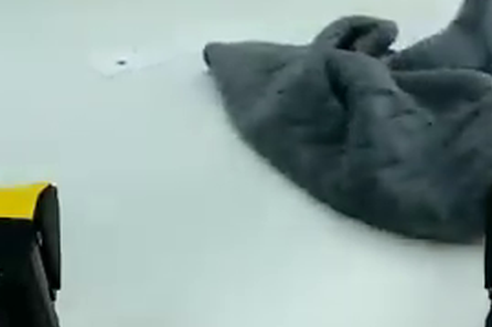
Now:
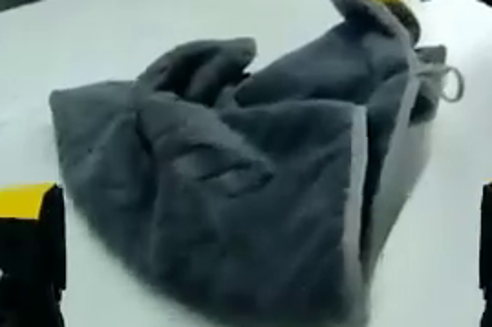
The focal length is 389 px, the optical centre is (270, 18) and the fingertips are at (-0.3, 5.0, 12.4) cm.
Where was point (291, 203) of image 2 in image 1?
[453, 143]
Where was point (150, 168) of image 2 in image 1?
[342, 108]
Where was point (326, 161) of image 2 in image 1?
[473, 115]
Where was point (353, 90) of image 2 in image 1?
[482, 67]
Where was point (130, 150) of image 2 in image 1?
[316, 94]
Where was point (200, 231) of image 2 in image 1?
[389, 157]
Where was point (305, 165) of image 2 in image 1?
[458, 116]
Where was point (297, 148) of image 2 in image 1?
[449, 104]
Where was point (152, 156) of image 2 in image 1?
[345, 97]
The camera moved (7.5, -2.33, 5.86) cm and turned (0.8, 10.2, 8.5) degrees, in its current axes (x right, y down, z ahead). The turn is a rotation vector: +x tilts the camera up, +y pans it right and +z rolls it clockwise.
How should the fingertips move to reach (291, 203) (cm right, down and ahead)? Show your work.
Match in image 1: (453, 143)
Lens distortion: too large to triangulate
Estimated depth: about 17.3 cm
Right of the camera: about 1.0 cm
Down from the camera: about 9.0 cm
Offset = (right, down, depth) - fingertips = (1.0, 9.0, 17.3) - (-0.3, 5.0, 12.4) = (1.3, 4.0, 4.9) cm
Is that point where the fingertips would close? no
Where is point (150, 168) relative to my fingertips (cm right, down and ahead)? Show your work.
Match in image 1: (342, 108)
Lens distortion: too large to triangulate
Estimated depth: about 19.6 cm
Right of the camera: about -6.6 cm
Down from the camera: about 8.3 cm
Offset = (right, down, depth) - fingertips = (-6.6, 8.3, 19.6) - (-0.3, 5.0, 12.4) = (-6.3, 3.3, 7.2) cm
Is that point where the fingertips would close? no
